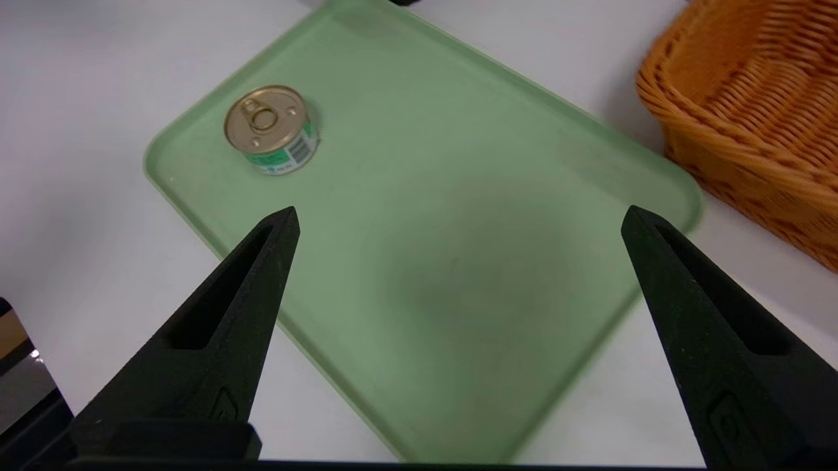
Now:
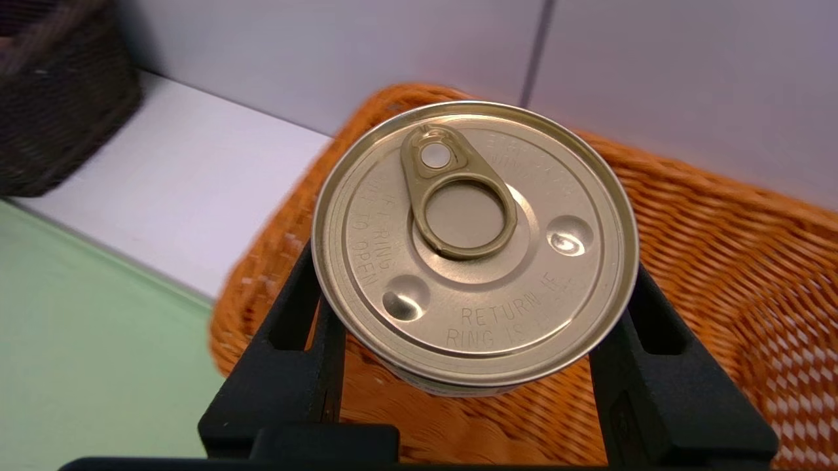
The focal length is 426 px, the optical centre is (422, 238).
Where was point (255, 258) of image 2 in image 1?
[663, 35]
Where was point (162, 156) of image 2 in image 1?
out of view
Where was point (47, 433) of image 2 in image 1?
[432, 163]
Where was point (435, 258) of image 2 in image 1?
out of view
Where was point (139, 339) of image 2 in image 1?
[491, 115]
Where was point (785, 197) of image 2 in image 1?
out of view
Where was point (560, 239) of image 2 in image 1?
out of view
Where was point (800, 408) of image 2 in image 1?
out of view
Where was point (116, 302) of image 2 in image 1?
[470, 87]
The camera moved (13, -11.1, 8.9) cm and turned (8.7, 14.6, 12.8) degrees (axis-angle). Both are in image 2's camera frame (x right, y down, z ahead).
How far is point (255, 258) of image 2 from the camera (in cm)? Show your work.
Match in image 1: (663, 35)
Lens distortion: small
Corrected for the turn = (663, 35) rotated by (-8.7, -14.6, -12.8) degrees = (491, 93)
Parallax in x = 491 - 255 = 236 px
Pixels from centre = 491 - 422 = 69 px
Depth = (focal length · move right - pixels from centre · move ahead) / parallax = (426 · 13 - 69 · 8.9) / 236 = (5538 - 614.1) / 236 = 4923.9 / 236 = 20.9 cm
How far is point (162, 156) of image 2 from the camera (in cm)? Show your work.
Match in image 1: out of view, so can't triangulate
Depth ≈ 35.6 cm
